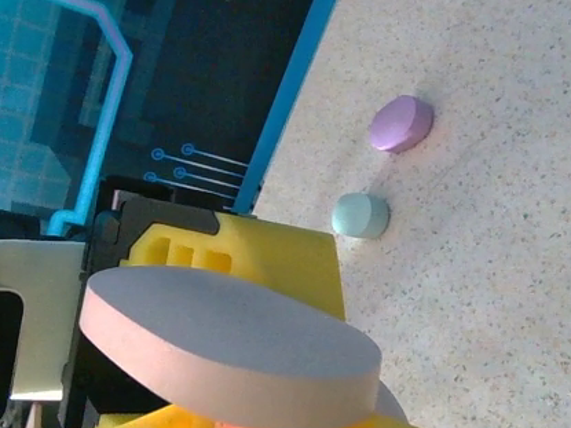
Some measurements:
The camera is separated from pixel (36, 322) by 17.6 centimetres.
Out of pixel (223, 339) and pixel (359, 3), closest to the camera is pixel (223, 339).
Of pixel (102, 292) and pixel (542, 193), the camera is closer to pixel (102, 292).
